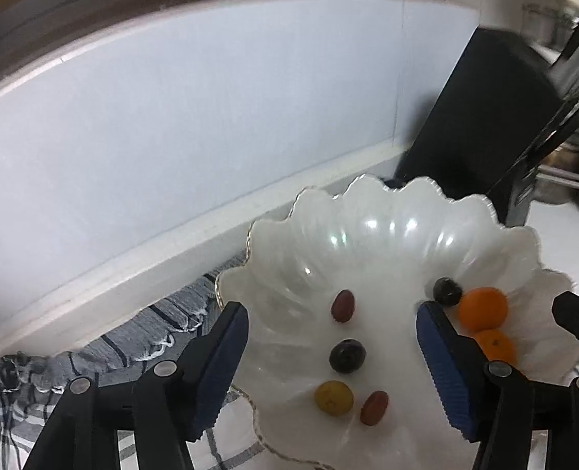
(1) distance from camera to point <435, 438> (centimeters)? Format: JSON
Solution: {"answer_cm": 17.9}
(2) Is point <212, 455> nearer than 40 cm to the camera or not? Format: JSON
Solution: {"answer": true}
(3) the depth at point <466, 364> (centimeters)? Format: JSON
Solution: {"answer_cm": 7.4}
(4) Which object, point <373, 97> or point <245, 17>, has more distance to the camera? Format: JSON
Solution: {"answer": "point <373, 97>"}
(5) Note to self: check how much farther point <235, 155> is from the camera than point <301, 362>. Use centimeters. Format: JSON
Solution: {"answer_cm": 5.3}
